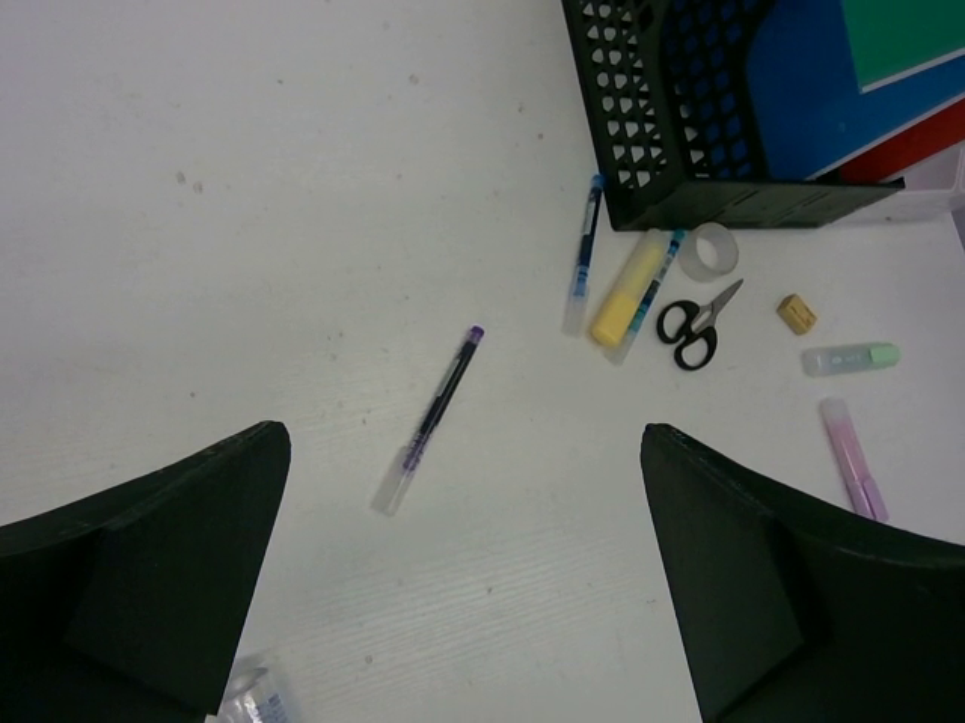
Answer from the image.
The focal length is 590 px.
The fingertips would draw level with the yellow highlighter after a forward move of 23.1 cm.
The forward offset of the green folder from the gripper's fingertips along the tool axis is 27.2 cm.
In the gripper's forward direction, the gap from the tips to the purple pen seen at <394, 488> measures 9.7 cm.
